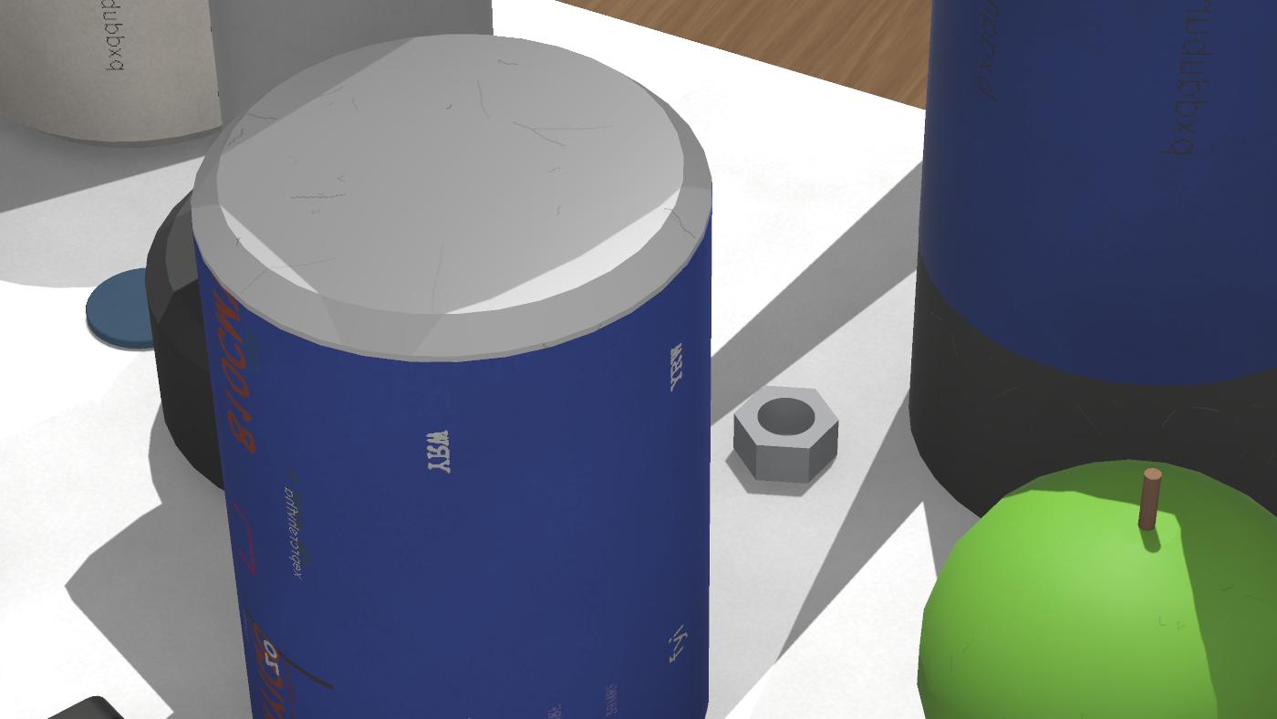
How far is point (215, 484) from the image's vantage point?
0.56 meters

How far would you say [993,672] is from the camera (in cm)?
47.0

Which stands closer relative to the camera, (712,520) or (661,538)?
(661,538)

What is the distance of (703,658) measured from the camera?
1.665 feet

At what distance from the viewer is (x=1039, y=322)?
52.5 centimetres

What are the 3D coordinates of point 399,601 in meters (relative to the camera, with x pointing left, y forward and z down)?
(0.034, 0.461, 0.035)

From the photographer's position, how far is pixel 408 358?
431 mm

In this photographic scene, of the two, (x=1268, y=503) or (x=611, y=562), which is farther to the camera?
(x=1268, y=503)

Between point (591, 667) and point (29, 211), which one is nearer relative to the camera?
point (591, 667)

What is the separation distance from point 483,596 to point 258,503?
0.118 ft

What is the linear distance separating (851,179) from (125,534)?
0.17 meters

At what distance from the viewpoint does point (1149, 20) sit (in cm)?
48.1

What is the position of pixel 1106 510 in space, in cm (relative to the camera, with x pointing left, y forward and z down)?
(-6.9, 47.6, 2.2)

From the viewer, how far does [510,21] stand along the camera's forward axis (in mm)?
679

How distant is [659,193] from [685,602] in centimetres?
7.1

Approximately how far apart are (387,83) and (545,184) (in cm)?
3.4

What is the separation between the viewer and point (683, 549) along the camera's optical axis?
1.576ft
